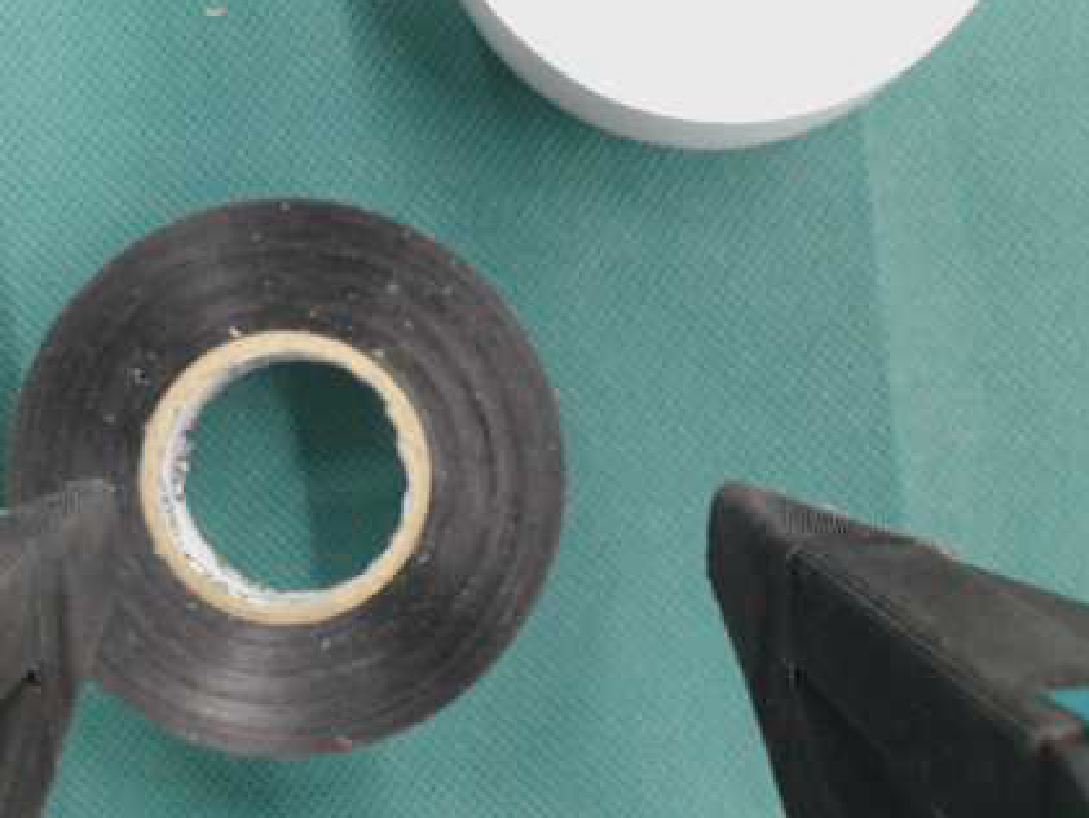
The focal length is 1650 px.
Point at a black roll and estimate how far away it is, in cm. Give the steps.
Pixel: (241, 666)
Edges: (172, 225), (419, 720)
Span in pixels = √((419 − 172)² + (720 − 225)²) = 553 px
Physical span ≈ 6.9 cm
Depth = focal length × physical span ÷ span in pixels = 1650 × 6.9 ÷ 553 = 20.6 cm
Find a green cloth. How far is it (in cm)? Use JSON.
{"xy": [929, 317], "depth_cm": 22.1}
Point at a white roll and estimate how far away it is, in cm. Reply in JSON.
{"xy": [660, 32], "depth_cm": 20.5}
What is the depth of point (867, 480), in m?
0.221
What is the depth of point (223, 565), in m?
0.220
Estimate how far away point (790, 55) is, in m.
0.204
